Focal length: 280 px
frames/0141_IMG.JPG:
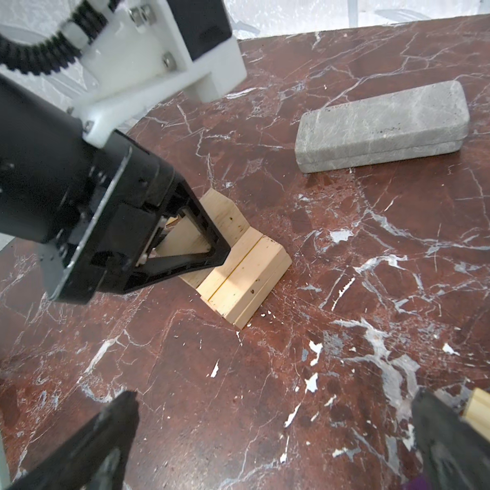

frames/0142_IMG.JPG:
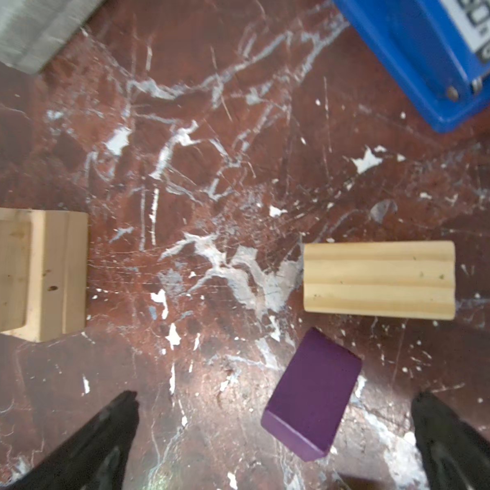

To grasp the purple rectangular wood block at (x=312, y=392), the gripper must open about 3.0 centimetres.
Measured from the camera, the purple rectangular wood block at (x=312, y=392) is 12.1 centimetres away.
